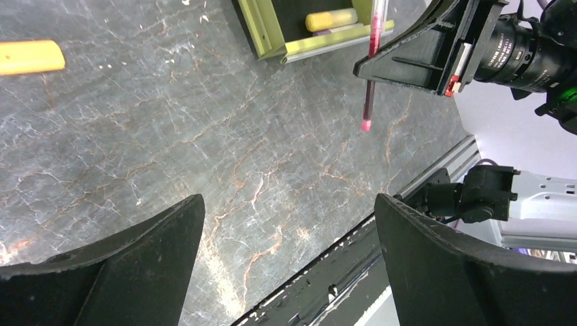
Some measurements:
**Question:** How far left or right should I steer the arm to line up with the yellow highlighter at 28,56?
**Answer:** 20.4 cm left

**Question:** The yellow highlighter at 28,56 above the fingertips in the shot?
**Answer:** yes

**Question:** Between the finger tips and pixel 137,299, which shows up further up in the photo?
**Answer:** the finger tips

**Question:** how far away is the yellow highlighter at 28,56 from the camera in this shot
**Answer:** 22.9 cm

